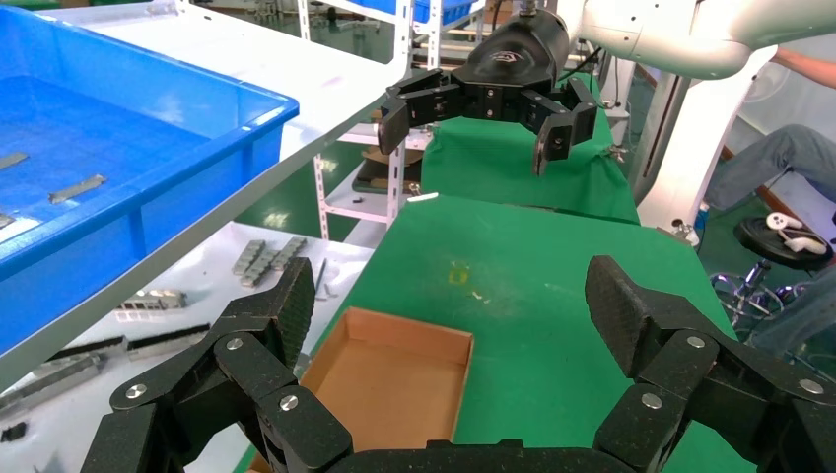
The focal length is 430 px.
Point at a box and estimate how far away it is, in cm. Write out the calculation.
Location: (384, 376)
Endpoints: (307, 368), (460, 402)
Span in pixels = sqrt((460 - 307)^2 + (402 - 368)^2) = 157 px
True span: about 19.5 cm
Depth = focal length * true span / span in pixels = 430 * 19.5 / 157 = 53.4 cm
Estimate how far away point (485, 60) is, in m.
0.336
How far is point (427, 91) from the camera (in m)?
0.318
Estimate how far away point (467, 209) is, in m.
0.950
